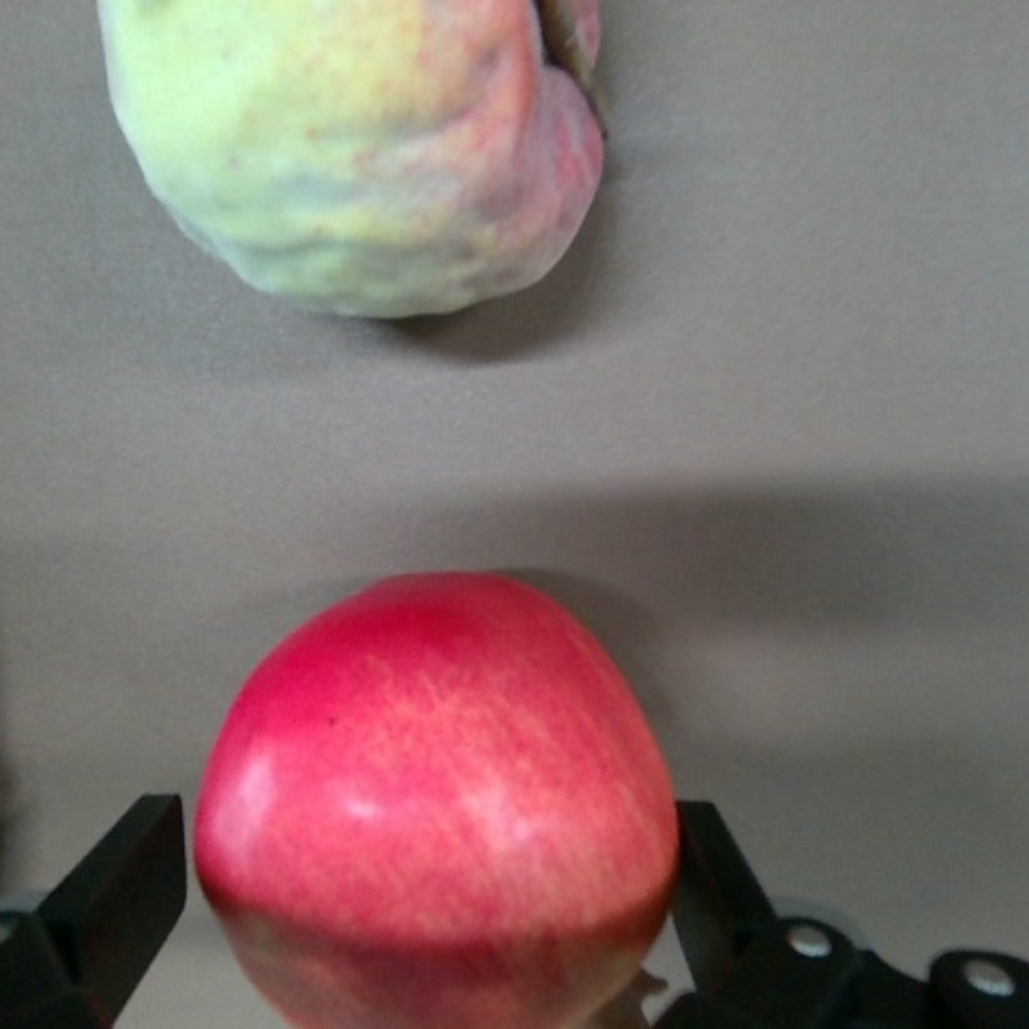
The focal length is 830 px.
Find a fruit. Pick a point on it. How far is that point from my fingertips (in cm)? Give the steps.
Where the fingertips would meet: at (435, 820), depth ≈ 16.4 cm
Fruit: at (434, 834), depth ≈ 10.9 cm
Ahead = object depth − fingertip depth = 10.9 − 16.4 = -5.5 cm
Right of the fingertips ≈ 0.3 cm
Down from the fingertips ≈ -1.8 cm
Straight-line distance = √(ahead² + right² + down²) = √((-5.5)² + 0.3² + (-1.8)²) = 5.8 cm
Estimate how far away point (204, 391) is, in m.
0.17
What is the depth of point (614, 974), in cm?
11.9
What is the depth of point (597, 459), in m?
0.17
